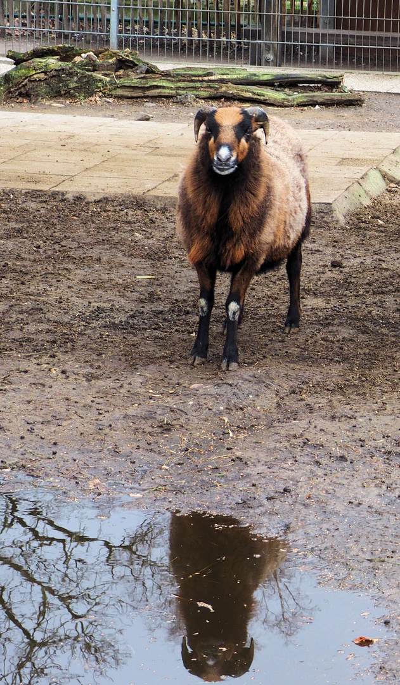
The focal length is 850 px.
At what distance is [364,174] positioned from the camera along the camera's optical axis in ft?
30.5

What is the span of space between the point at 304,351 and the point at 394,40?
13.2 m

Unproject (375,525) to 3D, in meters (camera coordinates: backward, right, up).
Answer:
(-3.61, 0.74, -0.78)

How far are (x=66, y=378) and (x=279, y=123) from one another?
7.85 ft

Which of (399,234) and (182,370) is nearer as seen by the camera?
(182,370)

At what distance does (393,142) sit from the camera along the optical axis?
1107cm

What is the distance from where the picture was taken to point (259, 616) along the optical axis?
309 centimetres

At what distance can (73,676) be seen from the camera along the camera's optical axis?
109 inches

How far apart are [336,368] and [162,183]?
414 centimetres

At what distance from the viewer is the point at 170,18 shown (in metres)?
16.9

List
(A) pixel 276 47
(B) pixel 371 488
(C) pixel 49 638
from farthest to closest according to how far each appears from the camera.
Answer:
(A) pixel 276 47 > (B) pixel 371 488 > (C) pixel 49 638

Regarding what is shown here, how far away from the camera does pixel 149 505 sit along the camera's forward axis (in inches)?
149

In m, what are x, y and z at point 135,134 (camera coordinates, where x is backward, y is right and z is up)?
(-11.17, -0.85, 2.72)

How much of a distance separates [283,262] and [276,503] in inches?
97.0

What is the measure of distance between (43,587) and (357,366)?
8.97ft

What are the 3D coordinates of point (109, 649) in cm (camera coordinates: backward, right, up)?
(-290, -31, -105)

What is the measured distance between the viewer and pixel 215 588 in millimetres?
3230

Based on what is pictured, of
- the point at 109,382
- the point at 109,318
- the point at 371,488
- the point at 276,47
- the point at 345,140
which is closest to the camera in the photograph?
the point at 371,488

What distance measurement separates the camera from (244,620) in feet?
10.0

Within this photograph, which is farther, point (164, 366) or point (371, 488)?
point (164, 366)

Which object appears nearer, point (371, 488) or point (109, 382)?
point (371, 488)

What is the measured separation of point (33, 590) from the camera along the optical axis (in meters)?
3.19

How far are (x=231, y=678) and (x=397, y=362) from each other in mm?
2952
